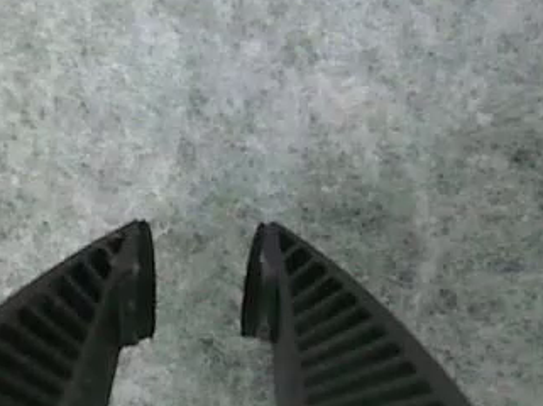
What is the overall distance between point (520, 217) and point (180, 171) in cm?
6.1

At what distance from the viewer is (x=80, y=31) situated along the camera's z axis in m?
0.14

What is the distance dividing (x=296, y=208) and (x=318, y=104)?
0.064 feet

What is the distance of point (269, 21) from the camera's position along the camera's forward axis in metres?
0.14

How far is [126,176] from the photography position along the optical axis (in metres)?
0.14

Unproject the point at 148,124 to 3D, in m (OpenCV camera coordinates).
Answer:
(-0.022, -0.014, 0.138)

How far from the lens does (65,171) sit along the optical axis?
137 millimetres

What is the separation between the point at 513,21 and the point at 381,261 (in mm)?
49

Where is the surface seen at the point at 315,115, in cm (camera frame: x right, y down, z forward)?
(0.8, -1.6, 14.0)

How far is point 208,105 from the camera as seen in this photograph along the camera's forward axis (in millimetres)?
139

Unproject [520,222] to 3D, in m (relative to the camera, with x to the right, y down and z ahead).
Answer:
(0.044, 0.003, 0.143)

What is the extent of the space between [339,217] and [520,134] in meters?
0.04

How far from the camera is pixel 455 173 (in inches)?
5.58

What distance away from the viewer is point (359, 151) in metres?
0.14

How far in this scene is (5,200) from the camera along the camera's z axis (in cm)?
13.6

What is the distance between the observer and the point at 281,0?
0.14m

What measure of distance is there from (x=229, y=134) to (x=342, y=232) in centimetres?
2.7
